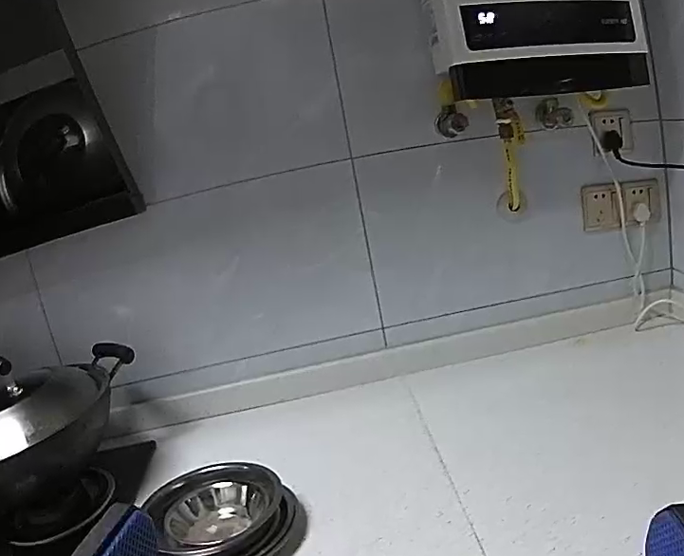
The 3D distance between the surface at (640, 302) and the surface at (38, 229) comes to 105.9 cm.
The 3D distance between the surface at (66, 462) and the surface at (272, 345) comes to 41.0 cm.
The 3D distance between the surface at (72, 407) and the surface at (229, 490) comes to 23.7 cm.
The distance between the lens and the surface at (272, 345) is 97.2 cm.
